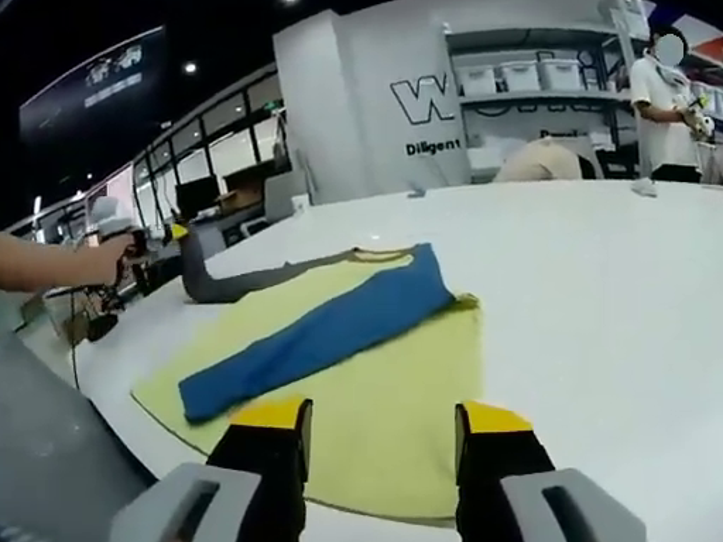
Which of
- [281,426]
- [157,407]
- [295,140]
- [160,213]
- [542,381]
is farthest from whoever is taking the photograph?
[160,213]

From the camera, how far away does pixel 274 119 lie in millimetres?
3377

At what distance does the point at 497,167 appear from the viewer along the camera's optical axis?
77.20 inches

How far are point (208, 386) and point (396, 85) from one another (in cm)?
291.3

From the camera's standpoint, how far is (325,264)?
0.539 metres

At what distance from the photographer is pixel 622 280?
0.265 metres

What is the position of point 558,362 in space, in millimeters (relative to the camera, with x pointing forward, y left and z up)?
(199, -161, -76)

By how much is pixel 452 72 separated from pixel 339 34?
115.5 centimetres

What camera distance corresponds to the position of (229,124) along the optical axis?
142.09 inches

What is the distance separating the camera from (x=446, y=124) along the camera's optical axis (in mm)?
2442

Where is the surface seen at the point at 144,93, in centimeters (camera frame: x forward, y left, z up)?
(270.1, 297.0, 237.9)

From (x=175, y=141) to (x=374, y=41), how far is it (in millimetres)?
3742

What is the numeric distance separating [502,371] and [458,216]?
20.52 inches

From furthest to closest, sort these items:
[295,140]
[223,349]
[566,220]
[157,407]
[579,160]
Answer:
[295,140]
[579,160]
[566,220]
[223,349]
[157,407]

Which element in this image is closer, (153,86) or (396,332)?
(396,332)

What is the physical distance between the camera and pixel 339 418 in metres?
0.205

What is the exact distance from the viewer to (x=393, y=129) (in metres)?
2.627

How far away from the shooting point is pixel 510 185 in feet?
3.068

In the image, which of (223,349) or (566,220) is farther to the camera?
(566,220)

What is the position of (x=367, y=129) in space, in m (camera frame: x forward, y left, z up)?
(2.698, -0.056, 1.392)

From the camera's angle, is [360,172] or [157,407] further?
[360,172]

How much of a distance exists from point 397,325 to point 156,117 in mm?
5183

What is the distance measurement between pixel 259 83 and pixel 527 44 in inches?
126.31
